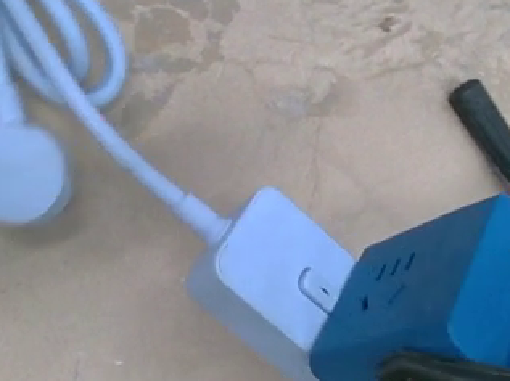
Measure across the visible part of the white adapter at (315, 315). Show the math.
Physical size ≈ 3.8 cm
Endpoints: (274, 365), (346, 279)
Apparent size = √((346 − 274)² + (365 − 279)²) = 112 px
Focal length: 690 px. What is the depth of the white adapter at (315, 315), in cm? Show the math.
Depth = focal length × physical size ÷ apparent size = 690 × 3.8 ÷ 112 = 23.4 cm
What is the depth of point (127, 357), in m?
0.292
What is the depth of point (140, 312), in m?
0.296
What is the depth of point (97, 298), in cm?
28.8
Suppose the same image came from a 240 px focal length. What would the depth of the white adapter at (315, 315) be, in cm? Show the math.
Depth = focal length × physical size ÷ apparent size = 240 × 3.8 ÷ 112 = 8.1 cm
